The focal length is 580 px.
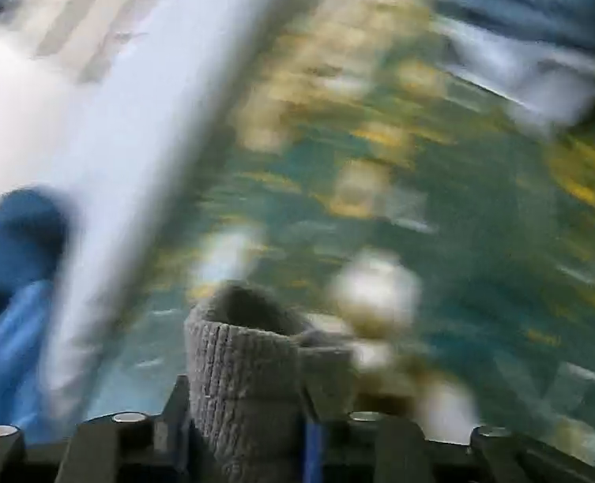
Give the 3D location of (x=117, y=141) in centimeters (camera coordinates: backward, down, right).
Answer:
(-67.0, -11.9, -21.1)

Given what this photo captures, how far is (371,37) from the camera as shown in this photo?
381 mm

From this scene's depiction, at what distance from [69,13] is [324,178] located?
1.762 m

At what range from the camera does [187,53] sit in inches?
23.16

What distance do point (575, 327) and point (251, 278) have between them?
0.219 metres

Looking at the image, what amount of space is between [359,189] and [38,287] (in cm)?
37.7

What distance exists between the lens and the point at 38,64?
5.525 ft

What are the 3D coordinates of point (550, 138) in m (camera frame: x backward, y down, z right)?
(-0.214, -0.040, 0.099)

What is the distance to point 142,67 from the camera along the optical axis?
2.569 feet

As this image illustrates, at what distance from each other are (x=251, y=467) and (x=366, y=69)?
0.307 meters

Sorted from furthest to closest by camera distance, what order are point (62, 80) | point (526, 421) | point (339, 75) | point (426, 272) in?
point (62, 80) > point (339, 75) > point (426, 272) > point (526, 421)

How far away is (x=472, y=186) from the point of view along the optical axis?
23.9 centimetres

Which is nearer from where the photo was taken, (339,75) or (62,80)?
(339,75)

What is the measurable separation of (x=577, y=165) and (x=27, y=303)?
49.3cm

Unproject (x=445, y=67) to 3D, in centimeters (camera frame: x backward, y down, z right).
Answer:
(-29.5, -9.1, 7.8)

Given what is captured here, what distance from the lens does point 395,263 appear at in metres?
0.257

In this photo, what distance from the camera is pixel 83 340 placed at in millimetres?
493

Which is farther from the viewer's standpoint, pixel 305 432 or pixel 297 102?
pixel 297 102

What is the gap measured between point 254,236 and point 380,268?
5.34 inches

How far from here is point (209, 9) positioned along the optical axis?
0.611 metres

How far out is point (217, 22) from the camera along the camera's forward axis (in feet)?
1.816

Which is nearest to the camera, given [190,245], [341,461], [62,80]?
[341,461]

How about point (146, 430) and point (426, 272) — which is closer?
point (146, 430)
